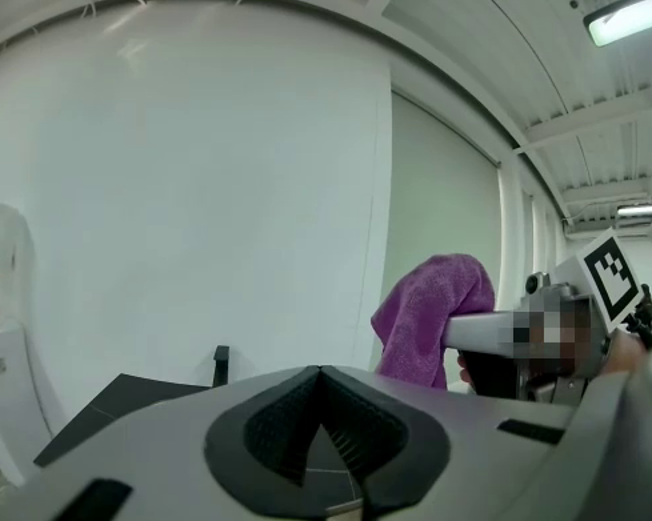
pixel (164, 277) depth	0.56 meters
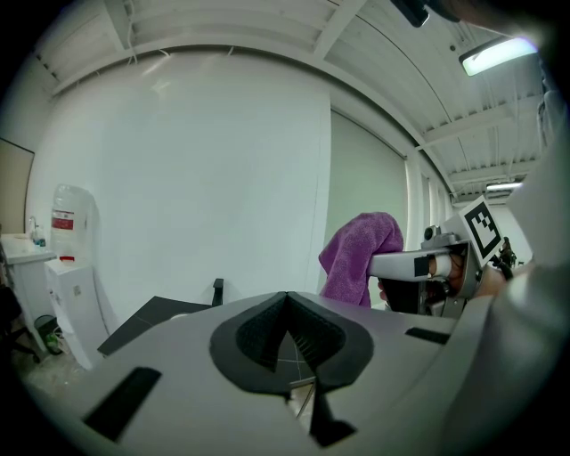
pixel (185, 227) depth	0.62 meters
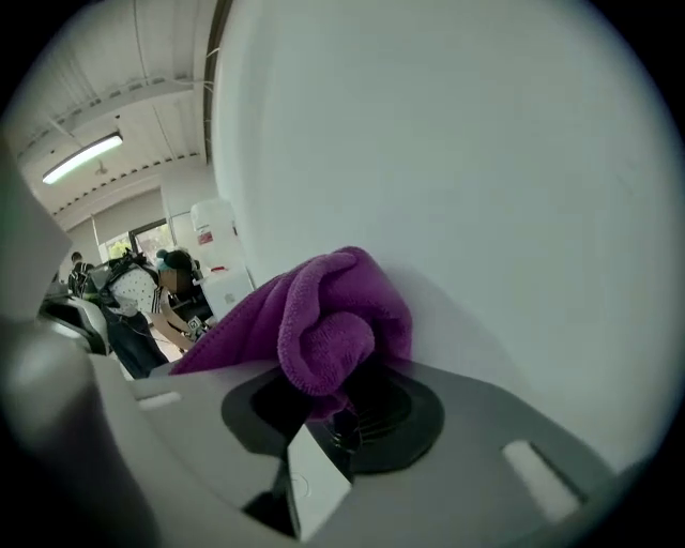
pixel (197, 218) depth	0.76 meters
